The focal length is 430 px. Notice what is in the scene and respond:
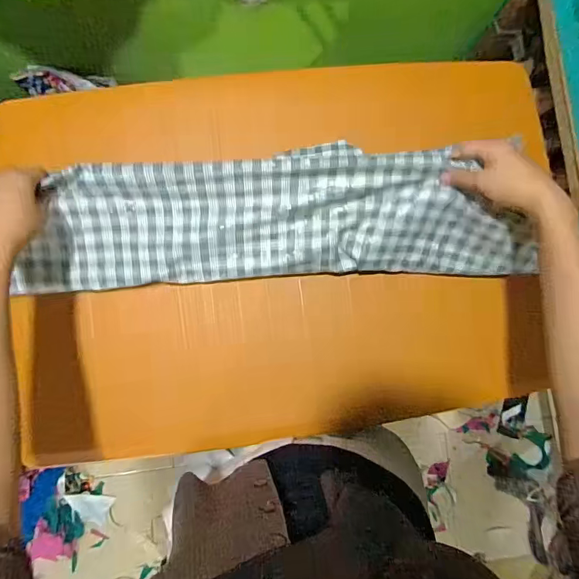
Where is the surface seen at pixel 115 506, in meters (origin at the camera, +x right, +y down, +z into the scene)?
(-0.477, 0.596, 1.200)

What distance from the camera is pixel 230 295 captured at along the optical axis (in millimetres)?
566

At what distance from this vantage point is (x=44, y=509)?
1193 mm

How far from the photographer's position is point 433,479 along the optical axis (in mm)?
1236

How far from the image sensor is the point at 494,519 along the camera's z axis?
117.9cm

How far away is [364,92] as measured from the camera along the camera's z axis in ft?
2.022

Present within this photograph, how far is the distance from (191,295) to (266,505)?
0.299 m

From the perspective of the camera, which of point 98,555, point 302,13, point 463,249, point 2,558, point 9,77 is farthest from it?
point 98,555

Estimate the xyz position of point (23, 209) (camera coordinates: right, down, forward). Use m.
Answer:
(-0.246, -0.074, 0.407)

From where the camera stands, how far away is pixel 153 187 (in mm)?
477

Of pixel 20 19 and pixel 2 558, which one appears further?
pixel 20 19

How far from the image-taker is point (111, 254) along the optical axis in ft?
1.718

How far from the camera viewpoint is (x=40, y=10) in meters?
1.011

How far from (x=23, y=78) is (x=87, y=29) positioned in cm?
19.6

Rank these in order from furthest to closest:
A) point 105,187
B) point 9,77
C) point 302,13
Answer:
point 9,77 > point 302,13 > point 105,187

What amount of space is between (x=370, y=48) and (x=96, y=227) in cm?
83.0

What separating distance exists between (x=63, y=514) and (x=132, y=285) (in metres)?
0.994

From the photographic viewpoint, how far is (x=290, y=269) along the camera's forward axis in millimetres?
537

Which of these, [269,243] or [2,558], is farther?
[269,243]

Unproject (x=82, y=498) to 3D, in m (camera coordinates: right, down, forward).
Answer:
(-0.561, 0.569, 1.195)

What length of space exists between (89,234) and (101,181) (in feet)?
0.243

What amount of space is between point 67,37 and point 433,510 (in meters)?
1.587

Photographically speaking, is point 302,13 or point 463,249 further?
point 302,13
